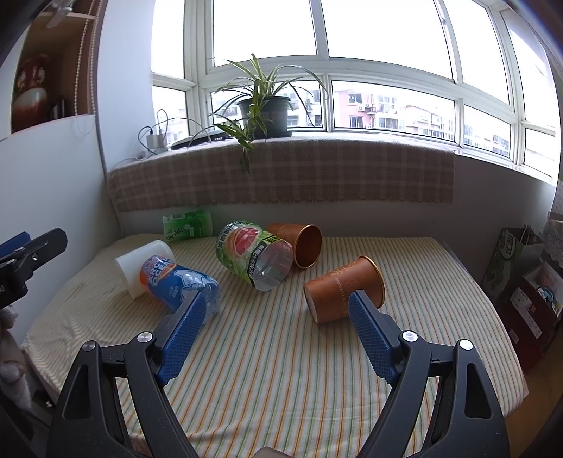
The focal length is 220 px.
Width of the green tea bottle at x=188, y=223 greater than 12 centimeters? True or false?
False.
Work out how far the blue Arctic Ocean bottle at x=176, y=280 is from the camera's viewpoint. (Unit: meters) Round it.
Estimated at 0.24 meters.
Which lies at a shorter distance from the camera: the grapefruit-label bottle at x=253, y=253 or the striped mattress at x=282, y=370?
It's the striped mattress.
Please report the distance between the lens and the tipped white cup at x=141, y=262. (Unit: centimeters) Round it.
Somewhere near 29 centimeters.
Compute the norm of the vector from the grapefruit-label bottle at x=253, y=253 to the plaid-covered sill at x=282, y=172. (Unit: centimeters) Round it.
Approximately 22 centimeters.
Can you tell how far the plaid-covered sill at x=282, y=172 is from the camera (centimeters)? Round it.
Somewhere near 43 centimeters.
